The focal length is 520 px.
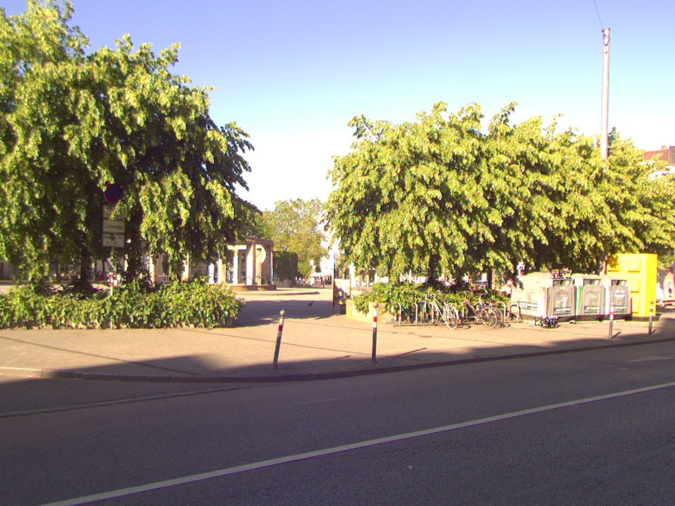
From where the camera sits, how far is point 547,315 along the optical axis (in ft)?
55.4

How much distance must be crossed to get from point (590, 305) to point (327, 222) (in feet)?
31.1

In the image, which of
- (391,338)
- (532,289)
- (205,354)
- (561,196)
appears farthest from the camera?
(561,196)

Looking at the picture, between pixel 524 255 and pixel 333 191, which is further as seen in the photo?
pixel 524 255

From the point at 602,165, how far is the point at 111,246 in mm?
17004

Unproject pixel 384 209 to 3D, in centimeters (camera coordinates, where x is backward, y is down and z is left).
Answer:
(-1678, -135, -148)

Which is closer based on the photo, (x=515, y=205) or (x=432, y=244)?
(x=432, y=244)

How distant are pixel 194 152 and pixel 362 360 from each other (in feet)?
25.3

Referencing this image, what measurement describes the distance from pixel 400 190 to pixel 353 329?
4.80 m

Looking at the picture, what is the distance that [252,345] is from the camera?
10.7 metres

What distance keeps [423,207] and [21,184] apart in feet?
36.3

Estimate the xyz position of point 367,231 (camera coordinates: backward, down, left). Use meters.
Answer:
(-16.47, -0.65, -0.92)

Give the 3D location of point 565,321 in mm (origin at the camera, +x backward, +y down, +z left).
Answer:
(-17405, 2159, -7417)

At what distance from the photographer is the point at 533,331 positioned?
14509mm

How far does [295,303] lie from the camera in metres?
22.1

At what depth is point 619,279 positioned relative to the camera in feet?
64.4

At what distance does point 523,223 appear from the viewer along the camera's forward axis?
18113mm

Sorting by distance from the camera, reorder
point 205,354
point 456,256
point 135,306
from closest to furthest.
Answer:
point 205,354
point 135,306
point 456,256

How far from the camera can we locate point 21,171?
1110 centimetres

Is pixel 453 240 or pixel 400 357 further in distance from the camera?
pixel 453 240

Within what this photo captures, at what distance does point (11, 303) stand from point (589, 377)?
12.6 meters

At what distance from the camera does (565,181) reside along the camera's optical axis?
746 inches

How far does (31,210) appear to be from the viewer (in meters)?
11.8
